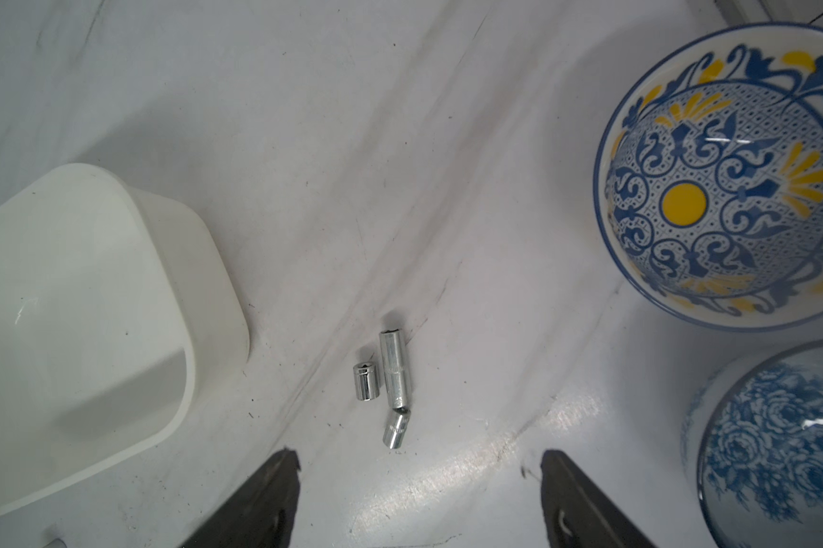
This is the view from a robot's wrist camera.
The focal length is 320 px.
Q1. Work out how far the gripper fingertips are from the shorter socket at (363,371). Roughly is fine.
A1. The straight-line distance between the gripper tips and the shorter socket at (363,371) is 14 centimetres.

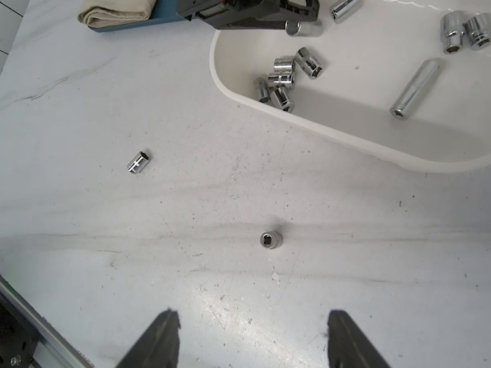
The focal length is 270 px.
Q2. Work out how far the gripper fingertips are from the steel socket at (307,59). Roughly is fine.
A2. The straight-line distance between the gripper tips and the steel socket at (307,59) is 25 centimetres.

